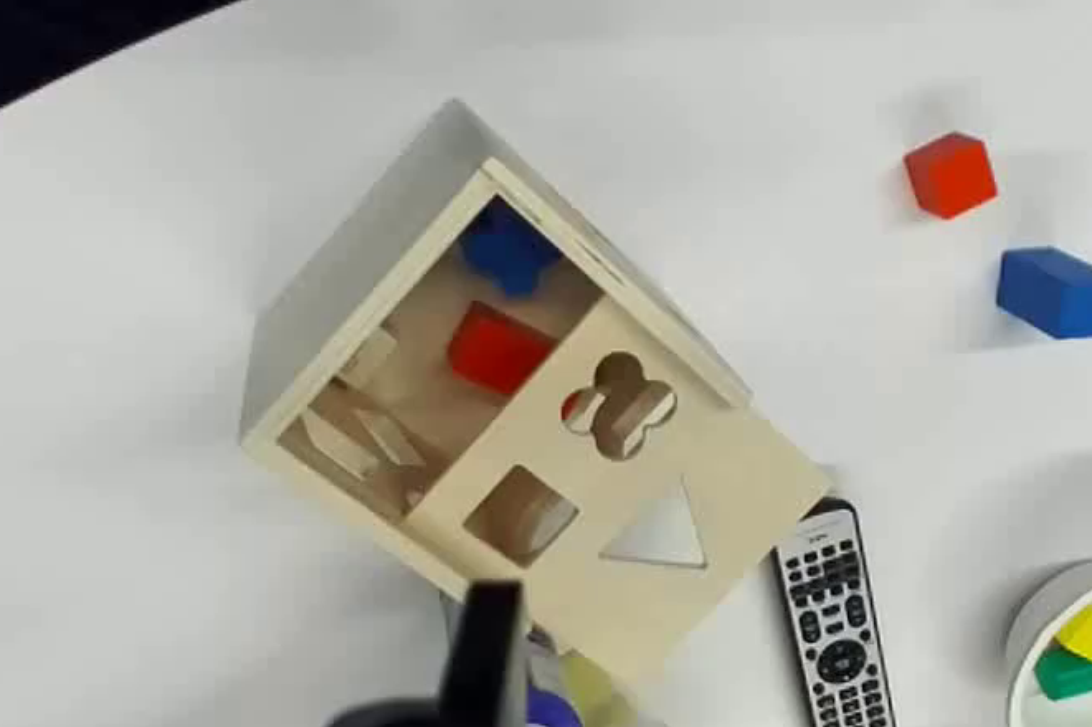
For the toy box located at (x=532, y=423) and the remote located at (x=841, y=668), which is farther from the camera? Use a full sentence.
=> For the toy box located at (x=532, y=423) versus the remote located at (x=841, y=668), the deeper object is the remote.
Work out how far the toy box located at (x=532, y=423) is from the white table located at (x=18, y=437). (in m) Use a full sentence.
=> The distance from the toy box located at (x=532, y=423) to the white table located at (x=18, y=437) is 0.256 m.
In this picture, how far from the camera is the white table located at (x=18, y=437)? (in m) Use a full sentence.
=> The depth of the white table located at (x=18, y=437) is 0.555 m.
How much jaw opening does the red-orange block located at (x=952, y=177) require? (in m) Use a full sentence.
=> The red-orange block located at (x=952, y=177) is approximately 0.038 m in width.
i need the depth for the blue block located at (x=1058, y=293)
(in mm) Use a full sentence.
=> The distance from the camera to the blue block located at (x=1058, y=293) is 579 mm.
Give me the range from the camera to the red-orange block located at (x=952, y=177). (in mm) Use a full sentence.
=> The red-orange block located at (x=952, y=177) sits 568 mm from the camera.
